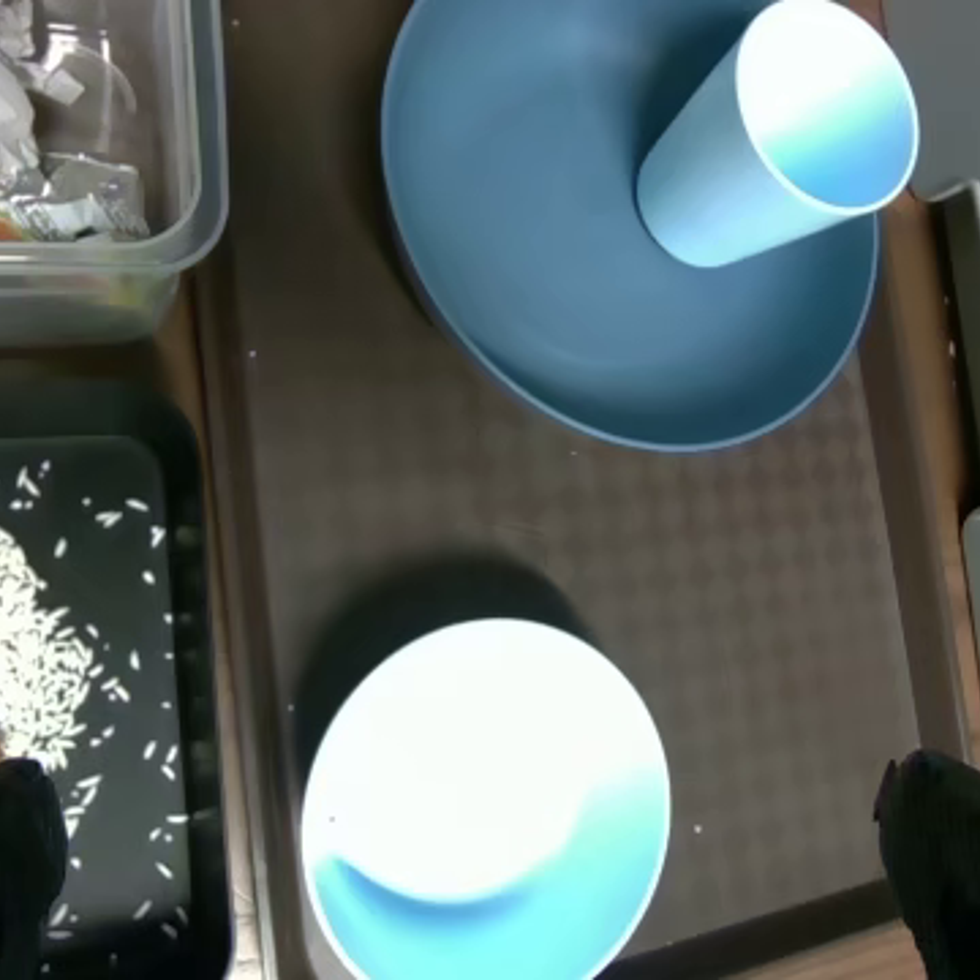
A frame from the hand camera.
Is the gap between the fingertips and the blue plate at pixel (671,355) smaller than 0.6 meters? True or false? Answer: true
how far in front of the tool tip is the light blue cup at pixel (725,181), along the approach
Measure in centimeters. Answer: 24.9
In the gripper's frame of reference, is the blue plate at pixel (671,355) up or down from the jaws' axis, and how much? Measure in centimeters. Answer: down: 3.6
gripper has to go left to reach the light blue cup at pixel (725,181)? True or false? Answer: false
